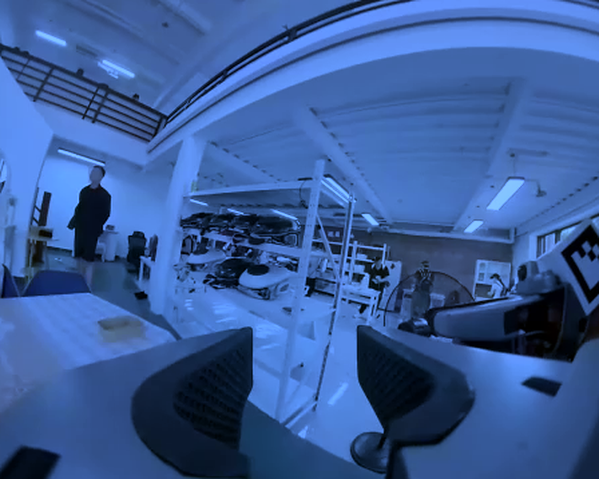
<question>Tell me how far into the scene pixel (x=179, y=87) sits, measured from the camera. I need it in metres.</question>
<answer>4.51 metres from the camera.</answer>
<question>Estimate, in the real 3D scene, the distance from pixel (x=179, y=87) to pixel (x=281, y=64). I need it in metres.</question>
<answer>Straight line: 5.38 metres.</answer>
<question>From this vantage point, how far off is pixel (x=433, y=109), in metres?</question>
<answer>About 1.51 metres from the camera.</answer>
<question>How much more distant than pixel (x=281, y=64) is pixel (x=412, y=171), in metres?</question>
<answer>It's 1.39 metres deeper.</answer>
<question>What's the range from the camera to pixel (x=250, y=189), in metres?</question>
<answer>Roughly 1.52 metres.</answer>
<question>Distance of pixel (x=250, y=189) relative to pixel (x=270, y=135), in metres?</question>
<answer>1.51 metres or so.</answer>
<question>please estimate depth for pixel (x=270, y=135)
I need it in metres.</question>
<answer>It's about 2.60 metres away.</answer>
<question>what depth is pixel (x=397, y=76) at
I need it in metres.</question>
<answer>Somewhere near 1.07 metres.</answer>
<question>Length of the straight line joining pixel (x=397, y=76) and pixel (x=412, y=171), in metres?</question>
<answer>~2.04 metres</answer>
